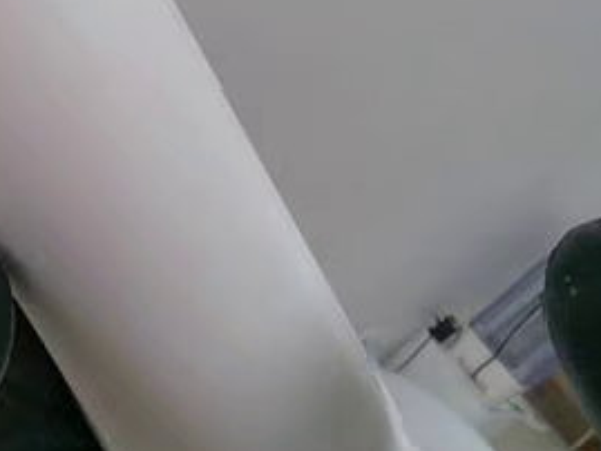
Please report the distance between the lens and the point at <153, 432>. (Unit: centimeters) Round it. 9 cm
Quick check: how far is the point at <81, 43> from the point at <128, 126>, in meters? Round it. 0.01 m
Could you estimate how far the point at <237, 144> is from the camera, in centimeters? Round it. 10 cm
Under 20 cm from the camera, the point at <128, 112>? yes
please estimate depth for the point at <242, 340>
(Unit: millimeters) 90 mm
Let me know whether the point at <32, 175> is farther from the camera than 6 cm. yes
